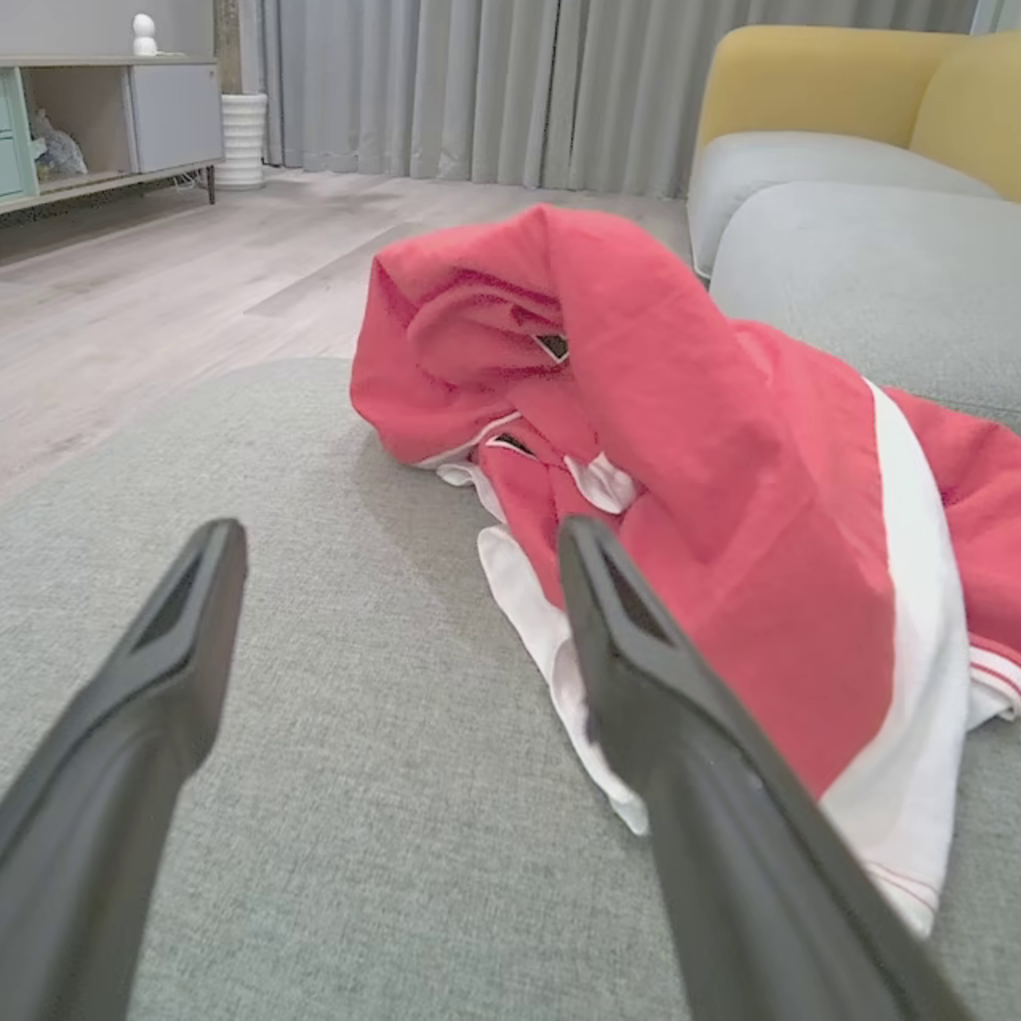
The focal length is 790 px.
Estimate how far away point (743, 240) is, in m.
1.189
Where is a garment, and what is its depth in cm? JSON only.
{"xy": [733, 493], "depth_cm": 20.1}
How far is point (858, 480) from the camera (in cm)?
25.5
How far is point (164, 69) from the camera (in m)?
2.408
